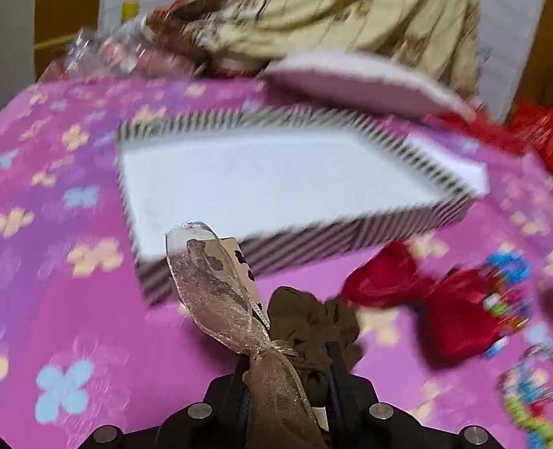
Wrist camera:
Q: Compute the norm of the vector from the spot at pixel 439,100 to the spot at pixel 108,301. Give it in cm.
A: 62.9
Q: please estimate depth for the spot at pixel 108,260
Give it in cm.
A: 19.6
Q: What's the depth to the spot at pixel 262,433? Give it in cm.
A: 7.5
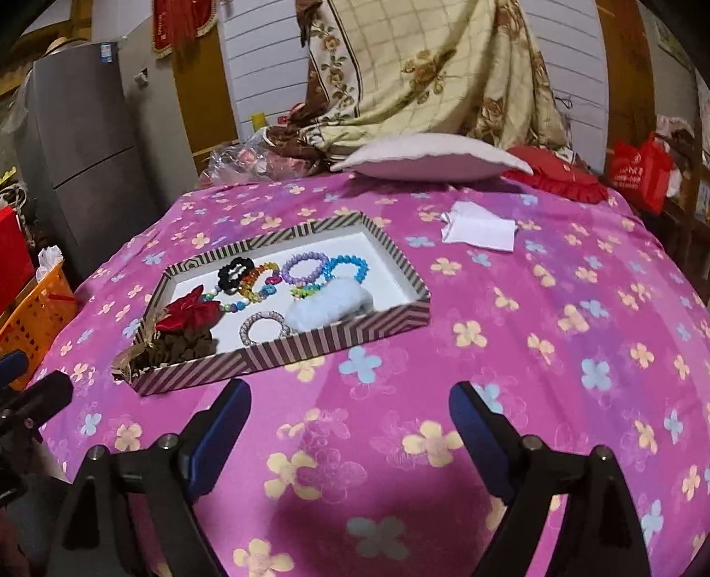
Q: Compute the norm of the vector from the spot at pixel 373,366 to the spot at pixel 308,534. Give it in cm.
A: 15.3
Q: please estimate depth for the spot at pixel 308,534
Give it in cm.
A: 13.2
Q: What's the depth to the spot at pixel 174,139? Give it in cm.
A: 123.3
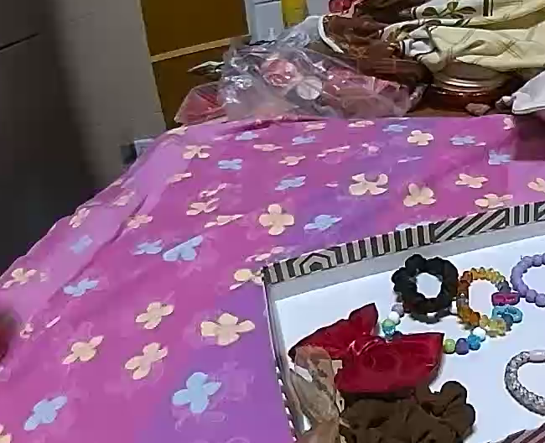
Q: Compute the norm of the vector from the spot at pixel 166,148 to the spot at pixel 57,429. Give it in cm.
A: 56.1
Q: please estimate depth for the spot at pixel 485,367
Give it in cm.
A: 30.6
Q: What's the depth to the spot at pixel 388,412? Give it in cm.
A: 26.9
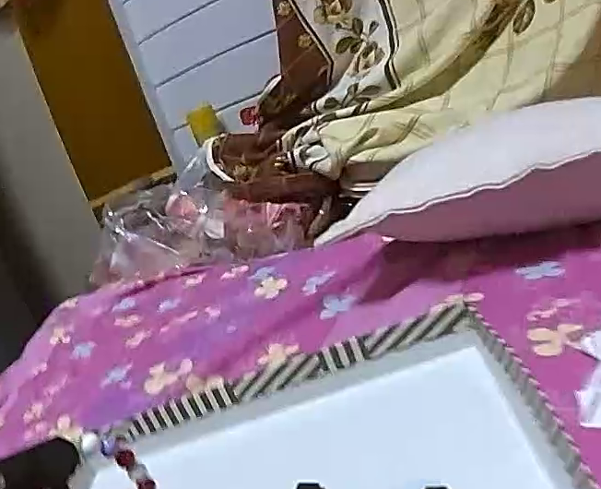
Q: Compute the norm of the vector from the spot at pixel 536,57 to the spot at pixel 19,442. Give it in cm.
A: 84.4
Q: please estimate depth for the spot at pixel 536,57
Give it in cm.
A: 75.5
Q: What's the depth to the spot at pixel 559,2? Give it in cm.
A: 73.3
